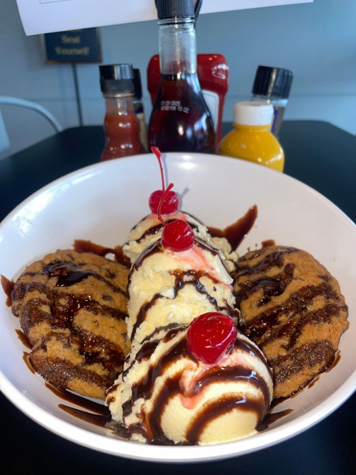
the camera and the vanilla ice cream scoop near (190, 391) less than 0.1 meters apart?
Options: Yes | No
No
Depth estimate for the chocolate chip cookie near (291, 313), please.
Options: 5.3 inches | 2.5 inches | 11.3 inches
11.3 inches
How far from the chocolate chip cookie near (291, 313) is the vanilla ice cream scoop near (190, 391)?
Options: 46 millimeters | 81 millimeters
81 millimeters
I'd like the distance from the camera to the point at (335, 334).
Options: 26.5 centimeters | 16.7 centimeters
26.5 centimeters
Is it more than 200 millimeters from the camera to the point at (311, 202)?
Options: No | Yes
Yes
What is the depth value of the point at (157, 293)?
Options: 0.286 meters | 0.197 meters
0.286 meters
